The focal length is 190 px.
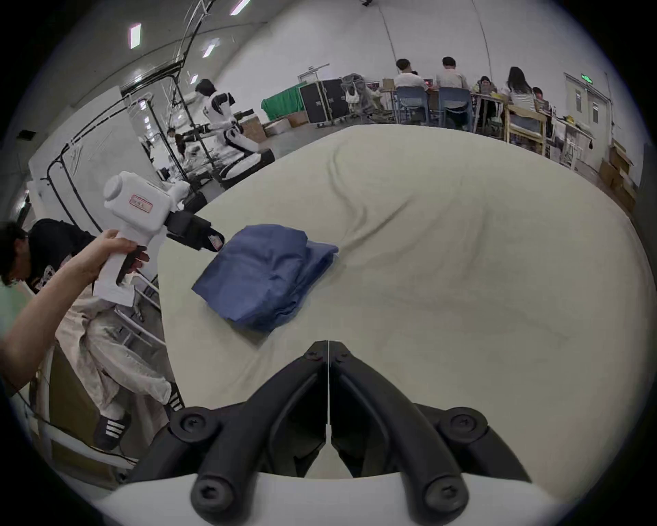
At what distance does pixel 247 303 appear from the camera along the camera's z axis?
24.9 cm

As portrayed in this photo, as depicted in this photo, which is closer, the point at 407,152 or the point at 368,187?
the point at 368,187

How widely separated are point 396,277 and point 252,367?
24.6cm

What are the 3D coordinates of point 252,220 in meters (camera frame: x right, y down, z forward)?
(-0.217, -0.123, 0.524)

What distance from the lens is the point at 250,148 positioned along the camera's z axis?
2041 millimetres

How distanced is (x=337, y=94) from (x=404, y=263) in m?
5.688

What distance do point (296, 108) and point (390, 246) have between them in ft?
29.092

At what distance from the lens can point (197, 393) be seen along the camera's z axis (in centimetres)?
21.7

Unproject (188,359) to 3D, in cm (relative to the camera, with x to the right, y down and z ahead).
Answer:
(-25.2, 17.2, 26.3)

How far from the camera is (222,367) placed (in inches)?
9.53

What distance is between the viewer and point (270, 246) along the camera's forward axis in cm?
27.3

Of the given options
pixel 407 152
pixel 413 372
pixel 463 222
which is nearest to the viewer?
pixel 413 372

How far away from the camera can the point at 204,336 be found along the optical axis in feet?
0.953

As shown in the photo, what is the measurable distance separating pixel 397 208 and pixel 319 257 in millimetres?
219

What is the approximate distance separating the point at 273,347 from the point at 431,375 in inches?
8.16

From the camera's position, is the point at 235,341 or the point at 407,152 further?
the point at 407,152

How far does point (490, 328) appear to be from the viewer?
0.182m

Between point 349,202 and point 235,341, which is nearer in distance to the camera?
point 235,341

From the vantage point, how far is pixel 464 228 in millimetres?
300

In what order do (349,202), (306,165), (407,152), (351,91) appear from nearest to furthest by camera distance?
(349,202) → (407,152) → (306,165) → (351,91)

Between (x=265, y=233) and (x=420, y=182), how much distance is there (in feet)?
1.308

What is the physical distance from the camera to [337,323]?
0.253m

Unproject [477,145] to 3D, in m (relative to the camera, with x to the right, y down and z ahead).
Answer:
(0.658, -0.521, 0.585)
